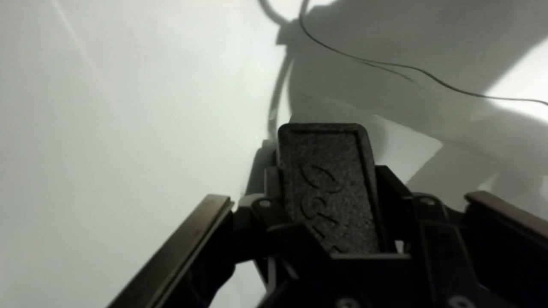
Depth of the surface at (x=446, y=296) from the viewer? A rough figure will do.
From the viewpoint of this photo, the surface at (x=446, y=296) is 7 cm away.
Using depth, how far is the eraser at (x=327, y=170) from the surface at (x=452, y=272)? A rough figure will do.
The estimated distance from the surface at (x=452, y=272) to the eraser at (x=327, y=170) is 8 cm.
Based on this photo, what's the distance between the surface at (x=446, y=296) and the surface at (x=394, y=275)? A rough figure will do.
The distance from the surface at (x=446, y=296) to the surface at (x=394, y=275) is 2 cm.
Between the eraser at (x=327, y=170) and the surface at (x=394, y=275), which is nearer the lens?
Between the eraser at (x=327, y=170) and the surface at (x=394, y=275), the nearer to the camera turns out to be the surface at (x=394, y=275).
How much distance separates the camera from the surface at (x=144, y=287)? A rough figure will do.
The distance between the lens and the surface at (x=144, y=287) is 8 cm.
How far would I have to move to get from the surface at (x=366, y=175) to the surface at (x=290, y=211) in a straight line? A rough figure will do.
Going straight from the surface at (x=366, y=175) to the surface at (x=290, y=211) covers 4 cm.
